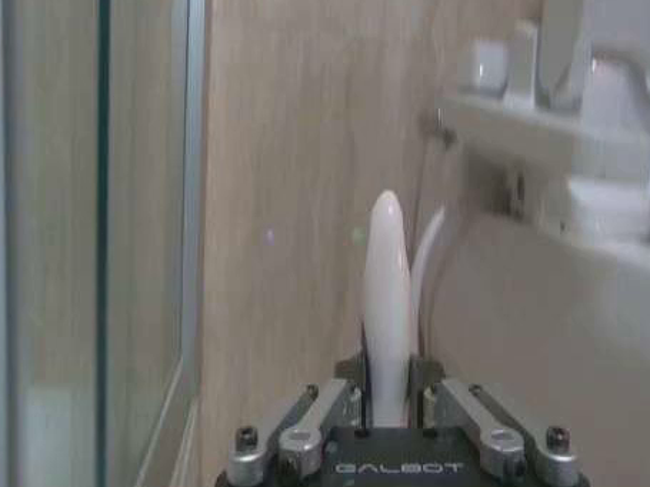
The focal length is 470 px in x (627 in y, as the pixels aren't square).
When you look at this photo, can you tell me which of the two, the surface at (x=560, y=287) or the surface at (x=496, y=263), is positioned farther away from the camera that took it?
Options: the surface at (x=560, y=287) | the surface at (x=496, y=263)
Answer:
the surface at (x=496, y=263)
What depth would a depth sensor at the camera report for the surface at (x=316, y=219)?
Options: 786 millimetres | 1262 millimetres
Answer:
786 millimetres
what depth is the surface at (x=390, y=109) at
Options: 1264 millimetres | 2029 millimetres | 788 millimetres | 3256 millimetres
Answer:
788 millimetres
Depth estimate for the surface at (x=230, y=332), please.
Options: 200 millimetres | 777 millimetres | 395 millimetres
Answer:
777 millimetres
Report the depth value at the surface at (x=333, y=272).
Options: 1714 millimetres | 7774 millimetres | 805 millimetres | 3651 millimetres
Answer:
805 millimetres
